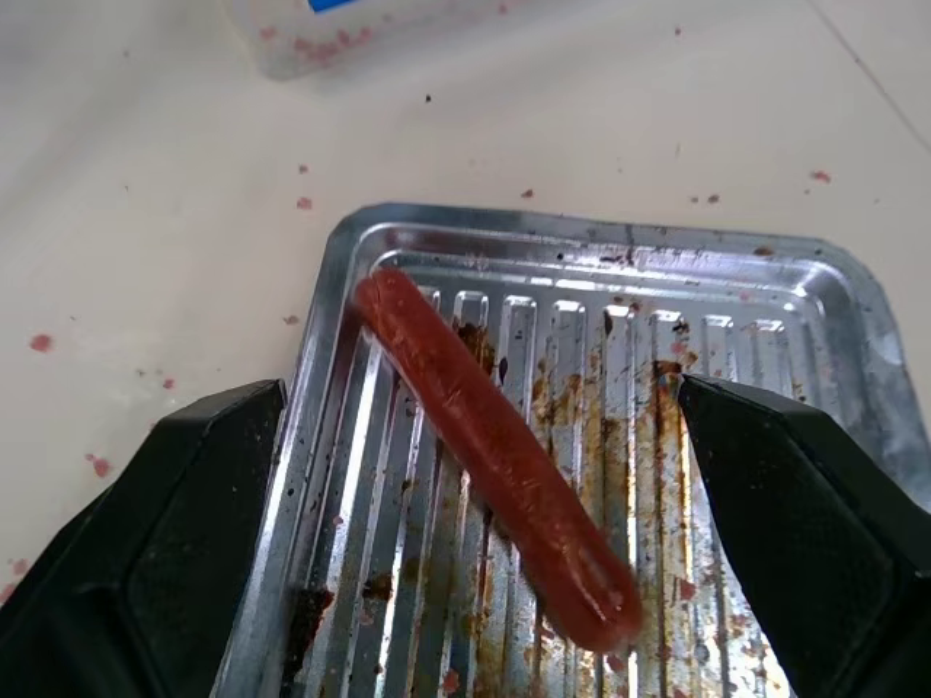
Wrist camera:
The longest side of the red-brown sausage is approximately 3.9 inches.
